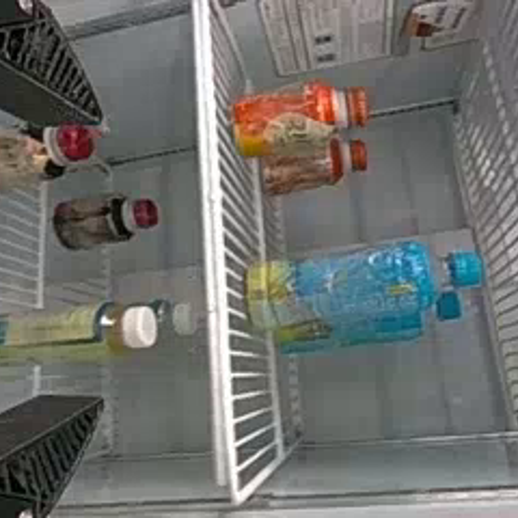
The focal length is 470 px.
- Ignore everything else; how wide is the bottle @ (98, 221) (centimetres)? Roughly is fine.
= 6
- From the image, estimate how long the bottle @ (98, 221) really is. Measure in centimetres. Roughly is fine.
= 13
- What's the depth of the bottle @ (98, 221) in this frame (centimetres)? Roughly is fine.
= 59
